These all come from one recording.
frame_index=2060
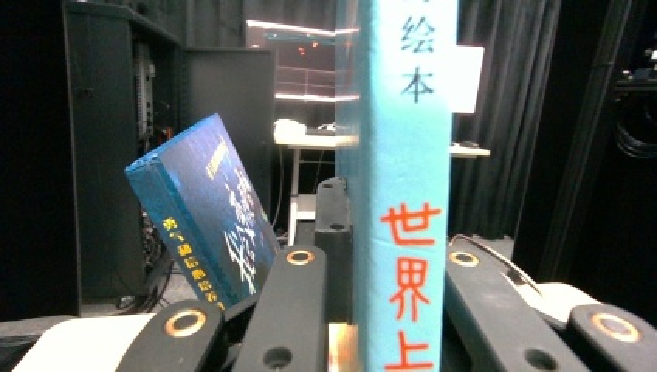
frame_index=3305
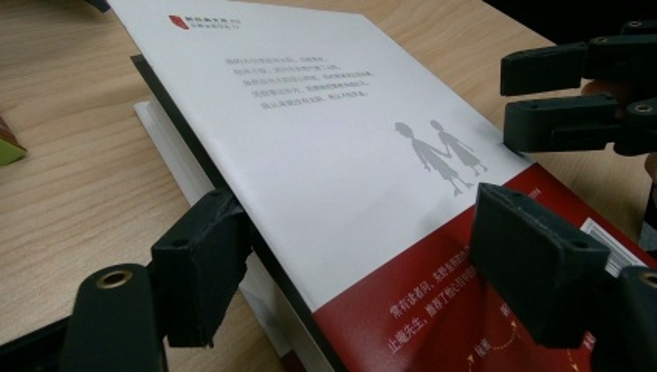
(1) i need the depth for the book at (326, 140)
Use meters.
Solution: 0.11
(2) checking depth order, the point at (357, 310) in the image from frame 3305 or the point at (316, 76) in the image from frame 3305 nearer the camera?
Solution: point at (357, 310) in the image from frame 3305
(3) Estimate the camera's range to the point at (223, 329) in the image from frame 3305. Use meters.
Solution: 0.12
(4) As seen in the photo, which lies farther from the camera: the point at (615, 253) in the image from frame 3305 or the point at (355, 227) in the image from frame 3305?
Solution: point at (615, 253) in the image from frame 3305
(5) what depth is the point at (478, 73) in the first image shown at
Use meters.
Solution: 1.82
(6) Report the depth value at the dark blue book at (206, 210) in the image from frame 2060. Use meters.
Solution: 0.13
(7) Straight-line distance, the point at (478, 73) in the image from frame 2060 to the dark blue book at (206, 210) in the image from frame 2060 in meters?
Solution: 1.99
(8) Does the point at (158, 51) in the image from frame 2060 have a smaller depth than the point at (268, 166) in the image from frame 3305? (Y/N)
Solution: N
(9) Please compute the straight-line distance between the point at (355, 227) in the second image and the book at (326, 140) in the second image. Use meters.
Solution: 0.03
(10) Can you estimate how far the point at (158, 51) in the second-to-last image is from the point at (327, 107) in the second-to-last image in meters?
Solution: 0.89
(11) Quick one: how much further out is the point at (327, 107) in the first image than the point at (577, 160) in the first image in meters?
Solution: 0.52
